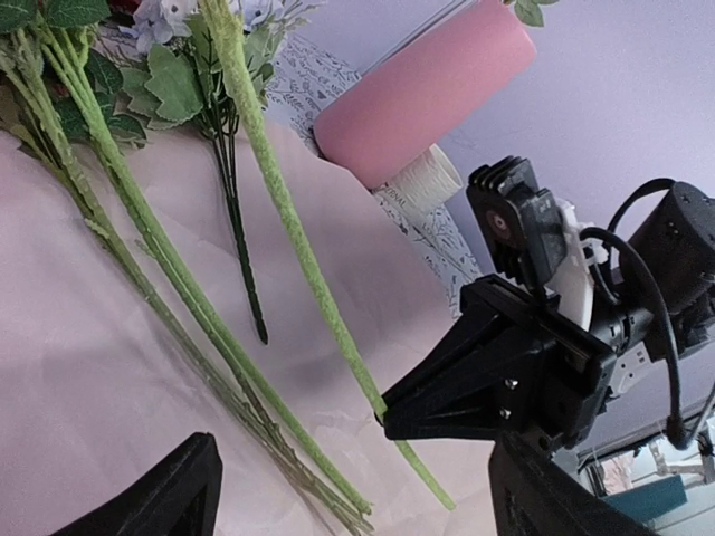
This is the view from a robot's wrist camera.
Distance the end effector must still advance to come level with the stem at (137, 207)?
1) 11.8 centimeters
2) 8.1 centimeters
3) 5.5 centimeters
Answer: 1)
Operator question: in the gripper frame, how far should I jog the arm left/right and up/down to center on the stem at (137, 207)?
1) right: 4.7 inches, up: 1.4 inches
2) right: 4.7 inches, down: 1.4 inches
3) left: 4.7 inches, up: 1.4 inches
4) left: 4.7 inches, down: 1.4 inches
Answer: 3)
